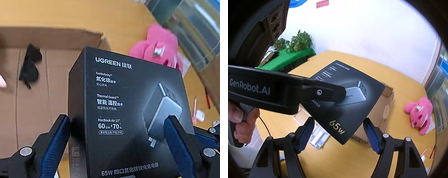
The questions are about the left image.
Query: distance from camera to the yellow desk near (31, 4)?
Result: 58.4cm
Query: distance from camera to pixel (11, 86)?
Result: 38.6cm
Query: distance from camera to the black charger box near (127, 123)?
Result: 11.3cm
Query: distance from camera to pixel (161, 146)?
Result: 11.9cm
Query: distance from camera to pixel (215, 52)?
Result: 69.9cm
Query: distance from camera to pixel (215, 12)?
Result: 65.6cm
